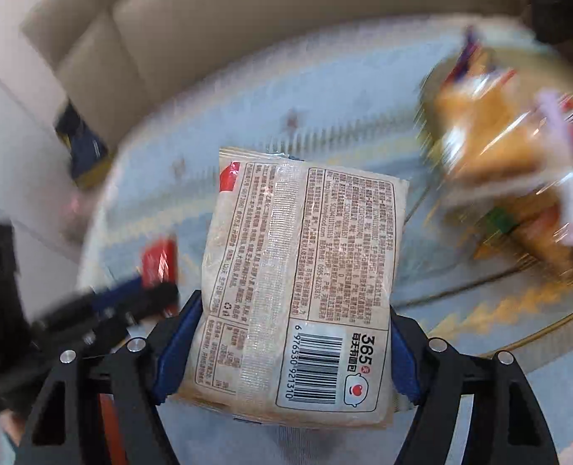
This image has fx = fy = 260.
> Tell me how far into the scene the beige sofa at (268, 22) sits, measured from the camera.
About 376 millimeters
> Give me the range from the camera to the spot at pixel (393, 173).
About 233 millimeters
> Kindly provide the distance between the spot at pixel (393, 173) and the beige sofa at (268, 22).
About 400 millimeters
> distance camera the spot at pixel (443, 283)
About 175 millimeters
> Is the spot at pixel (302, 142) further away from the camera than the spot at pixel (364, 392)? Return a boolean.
True
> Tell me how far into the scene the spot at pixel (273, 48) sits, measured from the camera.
About 421 millimeters
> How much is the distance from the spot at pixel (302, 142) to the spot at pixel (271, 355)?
About 264 millimeters
